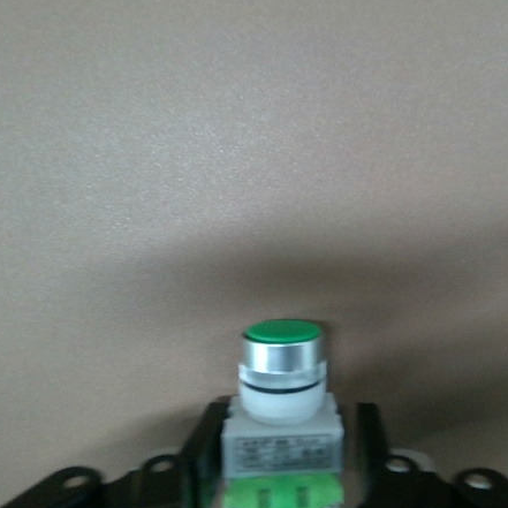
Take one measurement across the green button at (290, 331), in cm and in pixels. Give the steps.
Actual span: about 2.5 cm
Edges: (245, 331), (320, 331)
Span in pixels = 320 - 245 = 75 px
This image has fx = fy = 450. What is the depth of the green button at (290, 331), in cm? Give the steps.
Distance = focal length * actual span / span in pixels = 450 * 2.5 / 75 = 15.0 cm
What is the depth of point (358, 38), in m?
0.155
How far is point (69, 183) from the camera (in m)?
0.150
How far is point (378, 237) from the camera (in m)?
0.162
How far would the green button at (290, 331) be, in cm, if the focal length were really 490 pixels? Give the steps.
Distance = focal length * actual span / span in pixels = 490 * 2.5 / 75 = 16.3 cm
